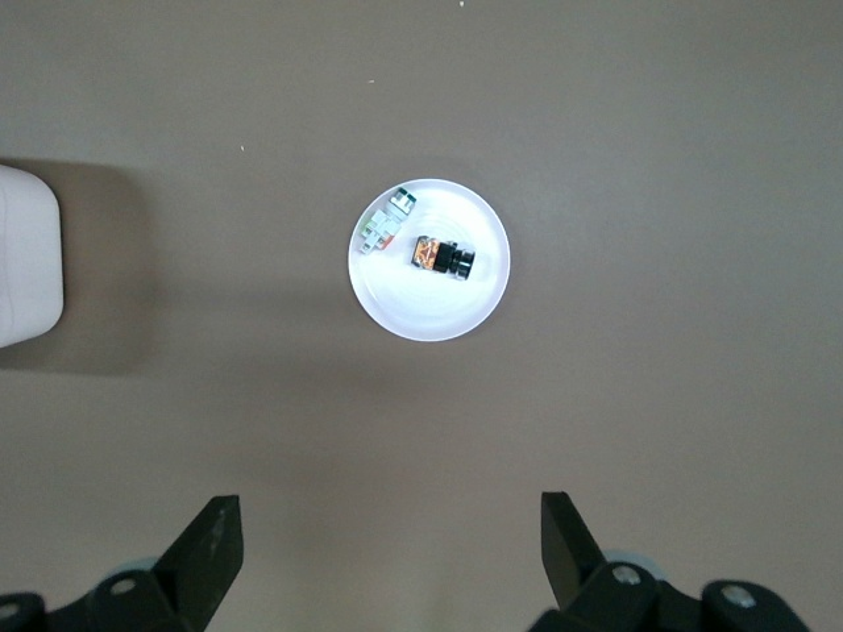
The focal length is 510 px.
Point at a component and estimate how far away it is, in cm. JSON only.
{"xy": [378, 231], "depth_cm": 55.9}
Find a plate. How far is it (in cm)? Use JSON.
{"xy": [426, 306], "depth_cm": 60.5}
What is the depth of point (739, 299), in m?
0.588
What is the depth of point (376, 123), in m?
0.578
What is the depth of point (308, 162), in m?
0.588
